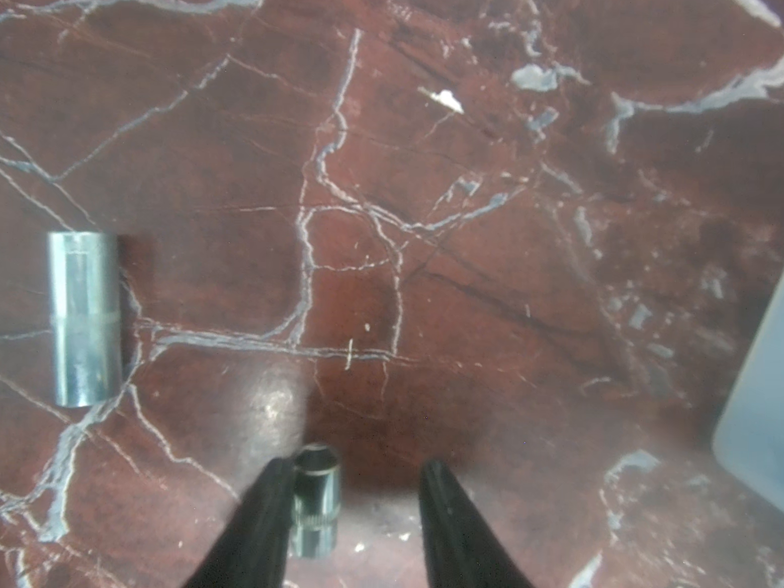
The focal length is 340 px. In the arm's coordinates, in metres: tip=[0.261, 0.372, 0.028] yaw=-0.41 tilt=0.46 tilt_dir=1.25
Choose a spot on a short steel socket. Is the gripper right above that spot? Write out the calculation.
Short steel socket: pixel (316, 507)
Spot straight below the gripper: (358, 447)
Offset right in the image ≈ -0.012 m
Offset up in the image ≈ -0.014 m
Image right, in the arm's axes = (cos(yaw), sin(yaw)) = (cos(-0.41), sin(-0.41)) = (0.917, -0.399)
Image up, in the arm's axes = (-sin(yaw), cos(yaw)) = (0.399, 0.917)
Move = offset right · image right + offset up · image up = -0.012 · (0.917, -0.399) + (-0.014) · (0.399, 0.917) = (-0.017, -0.008) m
New position = tip + move = (0.261, 0.372) + (-0.017, -0.008) = (0.244, 0.364) m
Length of the move = √((-0.017)² + (-0.008)²) = 0.019 m
Lined up (within 0.02 m)? 0.019 < 0.02, so yes
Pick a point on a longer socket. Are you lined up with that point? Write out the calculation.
Longer socket: pixel (84, 319)
Spot straight below the gripper: (358, 447)
Offset right in the image ≈ -0.079 m
Offset up in the image ≈ 0.040 m
Image right, in the arm's axes = (cos(yaw), sin(yaw)) = (cos(-0.41), sin(-0.41)) = (0.917, -0.399)
Image up, in the arm's axes = (-sin(yaw), cos(yaw)) = (0.399, 0.917)
Move = offset right · image right + offset up · image up = -0.079 · (0.917, -0.399) + 0.040 · (0.399, 0.917) = (-0.056, 0.068) m
New position = tip + move = (0.261, 0.372) + (-0.056, 0.068) = (0.205, 0.440) m
Length of the move = √((-0.056)² + 0.068²) = 0.088 m
Lined up (within 0.02 m)? 0.088 ≥ 0.02, so no
